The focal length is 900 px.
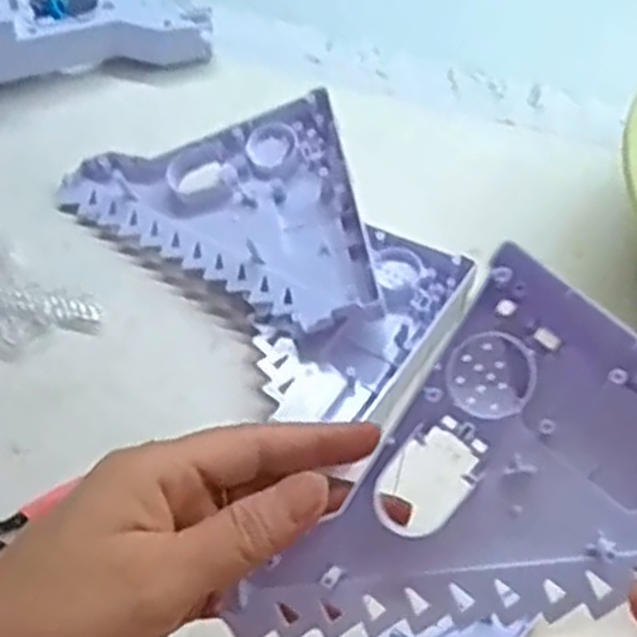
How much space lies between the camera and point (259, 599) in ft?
0.968

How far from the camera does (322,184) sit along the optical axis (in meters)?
0.505

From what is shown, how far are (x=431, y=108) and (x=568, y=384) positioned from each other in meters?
0.333

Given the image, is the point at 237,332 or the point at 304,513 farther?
the point at 237,332

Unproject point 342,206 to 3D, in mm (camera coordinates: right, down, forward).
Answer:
(14, -57, 496)

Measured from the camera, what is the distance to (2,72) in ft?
1.847

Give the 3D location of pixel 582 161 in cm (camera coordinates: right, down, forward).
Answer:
(16.2, -9.3, 56.4)

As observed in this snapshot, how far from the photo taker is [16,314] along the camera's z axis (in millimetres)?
486

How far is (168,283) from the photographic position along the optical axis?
50.7cm

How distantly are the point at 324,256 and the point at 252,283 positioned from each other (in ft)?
0.132

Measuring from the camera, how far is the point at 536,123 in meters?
0.585

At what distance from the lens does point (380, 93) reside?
593mm

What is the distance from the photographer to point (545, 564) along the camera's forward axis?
285mm

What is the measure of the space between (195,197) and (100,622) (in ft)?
0.980

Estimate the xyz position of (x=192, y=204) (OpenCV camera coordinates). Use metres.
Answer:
(-0.068, -0.060, 0.512)

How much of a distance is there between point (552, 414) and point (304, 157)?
26.1 centimetres

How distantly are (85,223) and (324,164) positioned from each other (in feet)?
0.452

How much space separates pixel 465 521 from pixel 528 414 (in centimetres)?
4.2

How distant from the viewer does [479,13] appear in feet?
2.078
